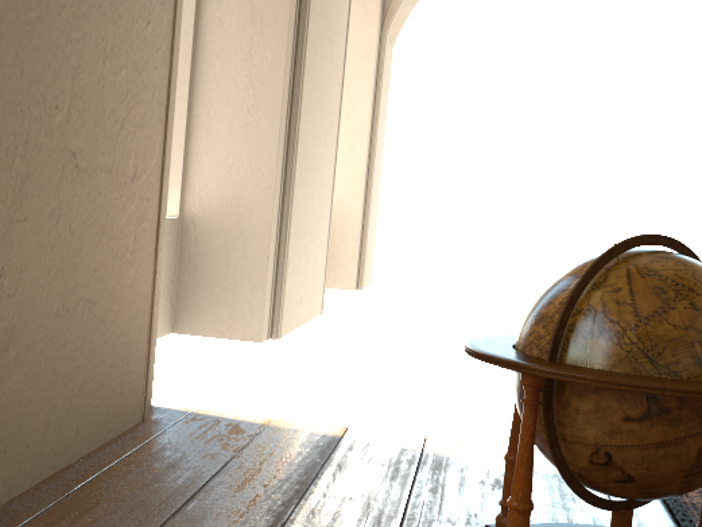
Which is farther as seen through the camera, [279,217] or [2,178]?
[279,217]

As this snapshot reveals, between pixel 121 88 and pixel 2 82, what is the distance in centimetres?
155

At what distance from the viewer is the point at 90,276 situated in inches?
240

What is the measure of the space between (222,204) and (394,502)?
6184 millimetres

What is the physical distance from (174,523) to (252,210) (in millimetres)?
6659

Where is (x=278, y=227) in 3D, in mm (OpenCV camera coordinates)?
(-722, -358, 11864)

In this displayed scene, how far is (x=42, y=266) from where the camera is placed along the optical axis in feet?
17.8

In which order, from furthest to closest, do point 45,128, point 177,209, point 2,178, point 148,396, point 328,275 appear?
point 328,275 > point 177,209 > point 148,396 > point 45,128 > point 2,178

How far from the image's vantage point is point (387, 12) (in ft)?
64.2

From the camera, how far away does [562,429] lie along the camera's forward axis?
160 inches

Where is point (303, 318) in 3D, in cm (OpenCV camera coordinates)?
(-54, 63, 1365)

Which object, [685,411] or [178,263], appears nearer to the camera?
[685,411]

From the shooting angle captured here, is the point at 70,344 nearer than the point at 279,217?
Yes

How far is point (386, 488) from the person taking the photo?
20.1 ft

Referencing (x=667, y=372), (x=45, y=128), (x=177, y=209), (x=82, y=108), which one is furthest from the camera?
(x=177, y=209)

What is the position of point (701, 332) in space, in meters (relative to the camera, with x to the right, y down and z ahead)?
(1.15, 0.23, 3.93)

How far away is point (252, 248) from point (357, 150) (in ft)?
26.2

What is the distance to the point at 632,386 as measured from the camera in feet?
12.2

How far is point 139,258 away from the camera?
273 inches

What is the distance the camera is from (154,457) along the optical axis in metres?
6.35

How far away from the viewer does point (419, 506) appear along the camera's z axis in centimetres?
585

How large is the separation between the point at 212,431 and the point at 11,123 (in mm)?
2795

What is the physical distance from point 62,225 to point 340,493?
1888 mm
